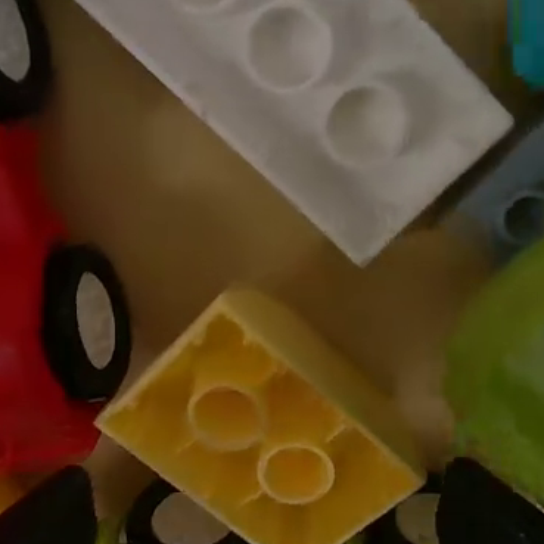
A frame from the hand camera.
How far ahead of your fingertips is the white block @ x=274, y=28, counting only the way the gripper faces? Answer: It's 1.0 inches.
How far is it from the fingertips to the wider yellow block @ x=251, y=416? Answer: I'd put it at 0.5 inches.
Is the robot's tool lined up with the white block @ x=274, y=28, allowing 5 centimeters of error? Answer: no
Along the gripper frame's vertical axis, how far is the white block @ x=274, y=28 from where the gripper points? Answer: Shift 2.7 inches up.
